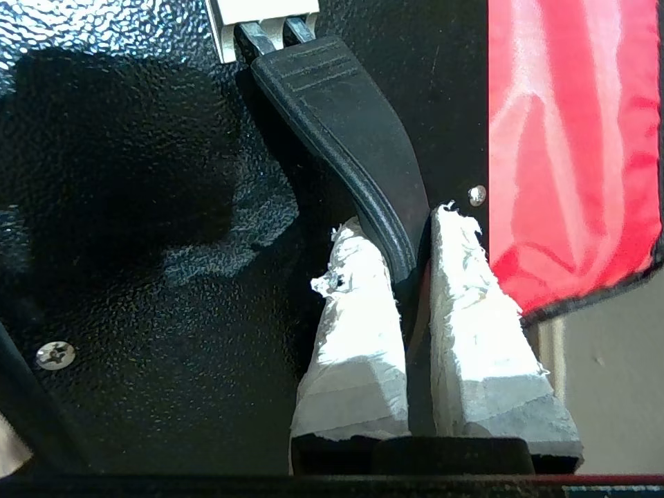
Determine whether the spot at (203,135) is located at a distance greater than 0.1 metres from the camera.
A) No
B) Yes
B
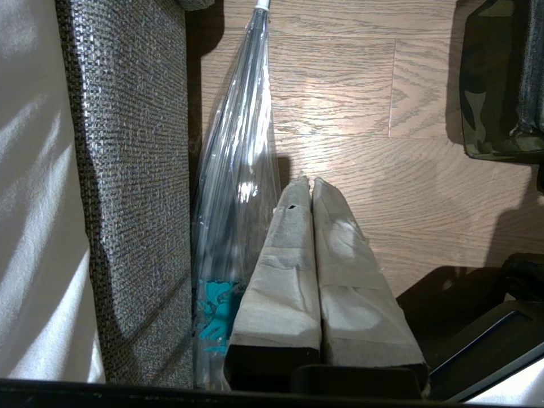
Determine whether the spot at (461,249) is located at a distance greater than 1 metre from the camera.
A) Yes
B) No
B
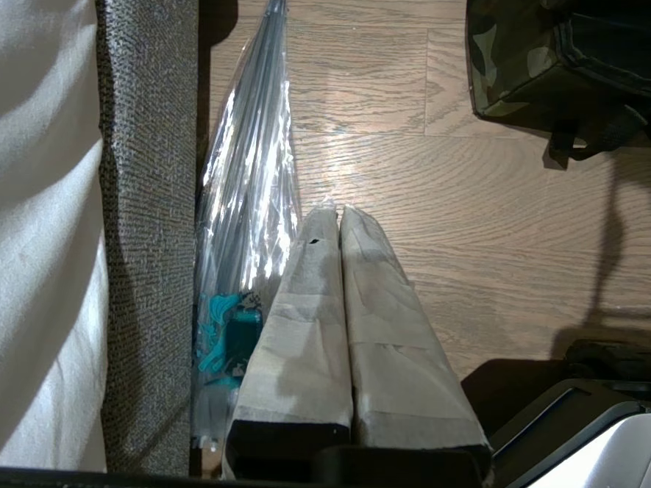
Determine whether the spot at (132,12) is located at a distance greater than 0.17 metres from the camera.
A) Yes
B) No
A
